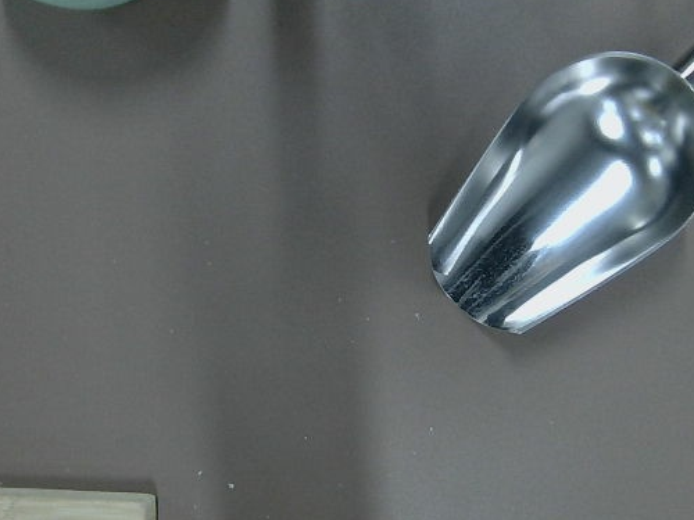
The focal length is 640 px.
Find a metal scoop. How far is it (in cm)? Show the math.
Pixel: (571, 186)
Endpoints: (555, 73), (691, 217)
Apparent size = sqrt((691 - 555)**2 + (217 - 73)**2) = 198 px
True size ~ 9.4 cm
Depth = focal length * true size / apparent size = 640 * 9.4 / 198 = 30.4 cm
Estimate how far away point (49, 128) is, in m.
0.374
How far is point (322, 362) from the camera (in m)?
0.360
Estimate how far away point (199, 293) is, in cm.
36.7
